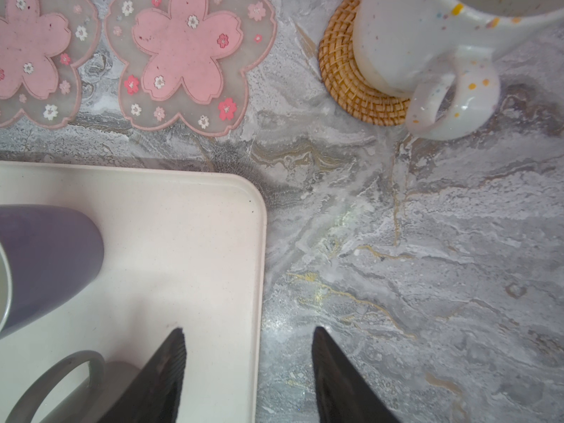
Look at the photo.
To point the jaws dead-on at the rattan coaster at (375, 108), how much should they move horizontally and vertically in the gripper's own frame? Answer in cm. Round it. 11 cm right, then 7 cm up.
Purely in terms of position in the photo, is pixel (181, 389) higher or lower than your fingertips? Lower.
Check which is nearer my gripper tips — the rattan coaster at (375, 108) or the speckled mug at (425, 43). The speckled mug.
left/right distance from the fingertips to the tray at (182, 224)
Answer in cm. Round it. 6 cm left.
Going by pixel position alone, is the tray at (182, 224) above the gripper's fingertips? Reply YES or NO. YES.
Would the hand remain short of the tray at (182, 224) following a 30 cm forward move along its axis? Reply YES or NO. NO.
